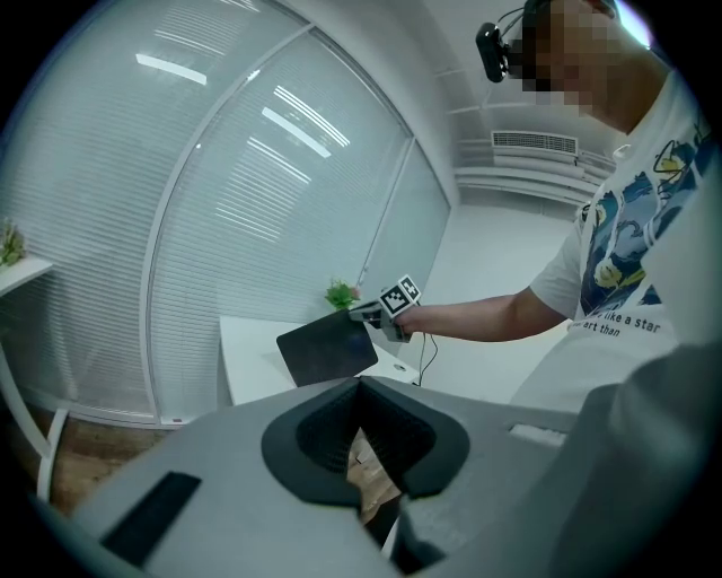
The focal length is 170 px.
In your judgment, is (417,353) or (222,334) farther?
(417,353)

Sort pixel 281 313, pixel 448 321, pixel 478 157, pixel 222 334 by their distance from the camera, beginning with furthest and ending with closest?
pixel 478 157 > pixel 281 313 > pixel 222 334 > pixel 448 321

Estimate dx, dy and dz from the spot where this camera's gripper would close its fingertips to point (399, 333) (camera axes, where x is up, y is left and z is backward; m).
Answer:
(-0.064, -0.093, -0.321)

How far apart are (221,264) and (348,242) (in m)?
0.70

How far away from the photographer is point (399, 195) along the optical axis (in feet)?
4.16

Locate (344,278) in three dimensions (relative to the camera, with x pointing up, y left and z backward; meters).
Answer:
(0.068, 0.110, -1.108)

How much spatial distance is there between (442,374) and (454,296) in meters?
0.95

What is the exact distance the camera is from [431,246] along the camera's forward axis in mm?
1885

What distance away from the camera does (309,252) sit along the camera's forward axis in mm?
889

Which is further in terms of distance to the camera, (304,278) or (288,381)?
(304,278)

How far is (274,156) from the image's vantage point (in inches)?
24.01

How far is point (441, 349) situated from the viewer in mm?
1860

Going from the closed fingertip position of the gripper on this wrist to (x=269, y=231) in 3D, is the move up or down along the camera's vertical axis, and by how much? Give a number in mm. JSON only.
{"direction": "up", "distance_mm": 317}

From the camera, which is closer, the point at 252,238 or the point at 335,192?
the point at 252,238

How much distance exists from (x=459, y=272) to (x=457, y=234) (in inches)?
20.96

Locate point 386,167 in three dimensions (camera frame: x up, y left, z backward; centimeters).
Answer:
(88.1, -18.2, -108.0)

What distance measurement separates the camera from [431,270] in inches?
81.76

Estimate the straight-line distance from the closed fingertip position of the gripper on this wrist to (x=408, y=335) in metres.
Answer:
0.36

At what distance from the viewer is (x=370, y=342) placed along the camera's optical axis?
50.0cm

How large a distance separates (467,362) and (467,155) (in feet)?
9.03

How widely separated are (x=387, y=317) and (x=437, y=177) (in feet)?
6.22

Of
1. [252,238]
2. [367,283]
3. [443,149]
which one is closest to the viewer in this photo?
[252,238]

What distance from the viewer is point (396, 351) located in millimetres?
2049

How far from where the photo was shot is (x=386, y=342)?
70.00 inches

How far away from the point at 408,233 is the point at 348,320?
126.0 centimetres

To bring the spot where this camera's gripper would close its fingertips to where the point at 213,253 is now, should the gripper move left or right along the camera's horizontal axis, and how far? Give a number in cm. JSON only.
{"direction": "left", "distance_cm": 62.4}

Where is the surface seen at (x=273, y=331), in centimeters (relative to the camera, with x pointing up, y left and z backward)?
(-19.8, 40.6, -72.5)
